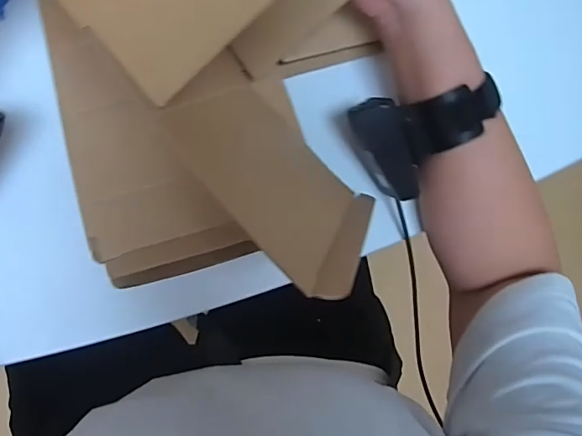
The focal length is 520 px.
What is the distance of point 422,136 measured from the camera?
13.37 inches

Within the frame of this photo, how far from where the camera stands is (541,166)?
433 mm

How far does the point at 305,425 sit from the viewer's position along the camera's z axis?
25.7cm

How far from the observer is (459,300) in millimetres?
392

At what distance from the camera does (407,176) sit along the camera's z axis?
0.350 m

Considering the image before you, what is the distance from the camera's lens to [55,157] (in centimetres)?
33.7

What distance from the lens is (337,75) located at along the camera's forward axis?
38.1 cm

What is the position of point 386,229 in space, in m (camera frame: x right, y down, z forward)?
(0.071, 0.010, 0.380)

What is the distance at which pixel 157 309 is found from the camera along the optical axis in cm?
35.0

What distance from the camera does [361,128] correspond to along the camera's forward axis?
1.127 feet

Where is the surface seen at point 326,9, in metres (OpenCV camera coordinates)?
(0.026, -0.126, 0.299)

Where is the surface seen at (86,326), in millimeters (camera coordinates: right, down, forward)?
(-140, 79, 337)
